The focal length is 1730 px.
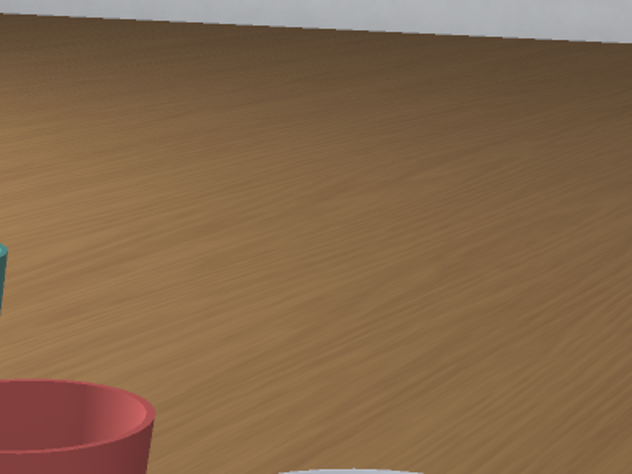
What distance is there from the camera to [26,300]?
3.767 feet

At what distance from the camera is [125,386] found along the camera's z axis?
37.23 inches

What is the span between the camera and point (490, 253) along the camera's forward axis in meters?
1.34

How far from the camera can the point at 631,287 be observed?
1232mm

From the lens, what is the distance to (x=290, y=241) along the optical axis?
137.7 cm

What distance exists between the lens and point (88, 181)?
165.5 cm

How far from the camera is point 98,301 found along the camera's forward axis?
114.9 cm
